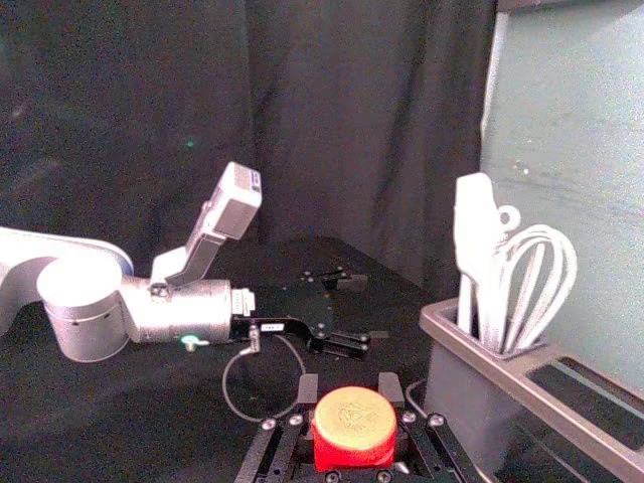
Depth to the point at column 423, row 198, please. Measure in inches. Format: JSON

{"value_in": 35.8}

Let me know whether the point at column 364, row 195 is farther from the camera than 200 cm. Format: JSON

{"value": false}

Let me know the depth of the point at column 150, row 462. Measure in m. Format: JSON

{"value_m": 0.349}

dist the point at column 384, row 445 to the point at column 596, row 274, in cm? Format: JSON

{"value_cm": 77.1}

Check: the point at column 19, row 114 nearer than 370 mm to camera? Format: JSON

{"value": false}

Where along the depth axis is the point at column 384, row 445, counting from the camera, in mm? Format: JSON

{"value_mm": 118}

